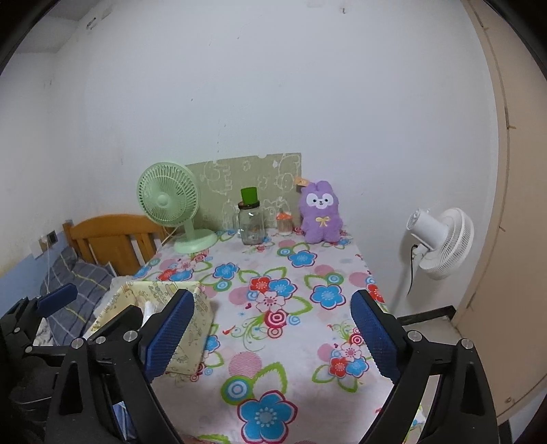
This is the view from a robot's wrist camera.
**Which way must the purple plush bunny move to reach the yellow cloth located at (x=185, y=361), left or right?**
left

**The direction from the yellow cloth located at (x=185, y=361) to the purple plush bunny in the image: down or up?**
up

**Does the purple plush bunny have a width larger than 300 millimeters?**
no

